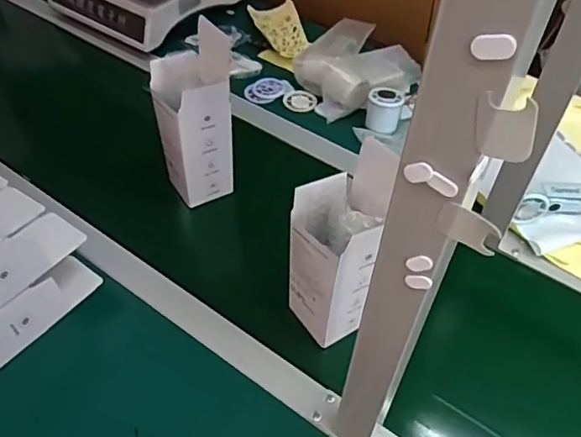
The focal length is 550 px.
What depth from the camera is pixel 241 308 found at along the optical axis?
0.967 meters

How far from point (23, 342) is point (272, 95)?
0.553 metres

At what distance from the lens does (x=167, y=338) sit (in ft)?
2.302

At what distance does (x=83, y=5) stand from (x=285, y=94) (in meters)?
0.439

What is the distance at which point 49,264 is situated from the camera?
0.617 meters

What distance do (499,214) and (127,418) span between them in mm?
522

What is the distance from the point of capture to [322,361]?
0.640m

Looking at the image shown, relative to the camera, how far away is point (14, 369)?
61.1 cm

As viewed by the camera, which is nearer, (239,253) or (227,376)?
(227,376)

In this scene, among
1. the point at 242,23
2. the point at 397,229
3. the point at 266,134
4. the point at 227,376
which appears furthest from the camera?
the point at 242,23

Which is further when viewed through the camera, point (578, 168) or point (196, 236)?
point (196, 236)

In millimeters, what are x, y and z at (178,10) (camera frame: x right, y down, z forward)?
(-206, -382, 1010)

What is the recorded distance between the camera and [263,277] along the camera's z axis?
969mm

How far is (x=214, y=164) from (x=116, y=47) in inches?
18.78

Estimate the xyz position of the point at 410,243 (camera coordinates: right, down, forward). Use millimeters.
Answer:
(71, 15, 324)

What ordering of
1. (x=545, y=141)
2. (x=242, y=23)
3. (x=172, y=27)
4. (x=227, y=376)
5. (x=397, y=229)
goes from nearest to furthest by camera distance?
(x=397, y=229)
(x=545, y=141)
(x=227, y=376)
(x=172, y=27)
(x=242, y=23)

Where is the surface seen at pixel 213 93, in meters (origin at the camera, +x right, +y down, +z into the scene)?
(-0.094, -0.152, 0.672)

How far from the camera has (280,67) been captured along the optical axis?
39.67 inches

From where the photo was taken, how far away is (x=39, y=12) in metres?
1.173

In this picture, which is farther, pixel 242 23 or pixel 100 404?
pixel 242 23

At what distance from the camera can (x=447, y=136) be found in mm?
263

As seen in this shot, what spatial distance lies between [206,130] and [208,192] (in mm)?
100

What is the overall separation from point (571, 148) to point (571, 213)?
0.483 ft
